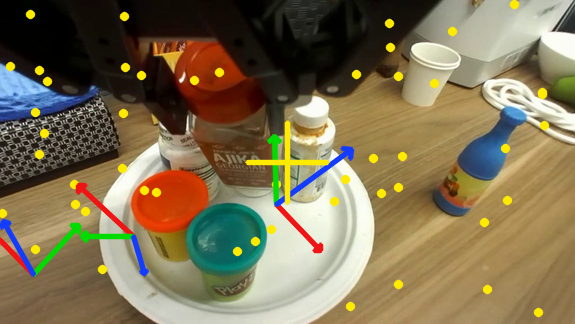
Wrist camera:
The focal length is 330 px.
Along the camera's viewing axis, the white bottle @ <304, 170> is 27.2 cm out.
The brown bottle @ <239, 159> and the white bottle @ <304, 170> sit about 8.7 cm from each other.
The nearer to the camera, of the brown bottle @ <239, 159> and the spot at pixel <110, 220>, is the brown bottle @ <239, 159>.
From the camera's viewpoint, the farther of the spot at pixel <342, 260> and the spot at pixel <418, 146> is the spot at pixel <418, 146>.
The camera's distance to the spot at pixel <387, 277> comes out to 26.0 cm.
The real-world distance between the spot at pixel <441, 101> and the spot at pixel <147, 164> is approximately 38.9 cm.
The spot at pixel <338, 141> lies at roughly 37.6 cm from the camera.
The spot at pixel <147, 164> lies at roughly 29.6 cm from the camera.
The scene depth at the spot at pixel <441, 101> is 46.1 cm.
